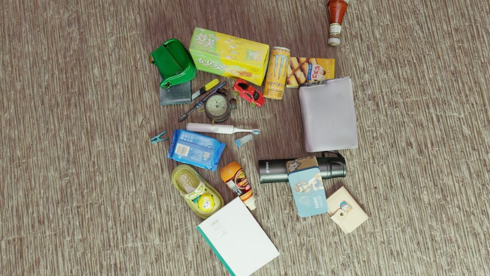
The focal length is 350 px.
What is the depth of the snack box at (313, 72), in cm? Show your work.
Endpoints: (287, 72), (334, 73)
Physical size: about 14.0 cm
Size in the image = sqrt((334 - 287)^2 + (73 - 72)^2) = 47 px
Depth = focal length * physical size / size in the image = 350 * 14.0 / 47 = 104.3 cm
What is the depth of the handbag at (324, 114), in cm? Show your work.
Endpoints: (324, 80), (332, 150)
Physical size: about 19.9 cm
Size in the image = sqrt((332 - 324)^2 + (150 - 80)^2) = 70 px
Depth = focal length * physical size / size in the image = 350 * 19.9 / 70 = 99.5 cm
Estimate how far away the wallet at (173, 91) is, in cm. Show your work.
Endpoints: (159, 93), (191, 93)
Physical size: about 9.6 cm
Size in the image = 191 - 159 = 32 px
Depth = focal length * physical size / size in the image = 350 * 9.6 / 32 = 105.0 cm
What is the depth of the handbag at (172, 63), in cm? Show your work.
Endpoints: (166, 41), (184, 83)
Physical size: about 13.6 cm
Size in the image = sqrt((184 - 166)^2 + (83 - 41)^2) = 46 px
Depth = focal length * physical size / size in the image = 350 * 13.6 / 46 = 103.5 cm
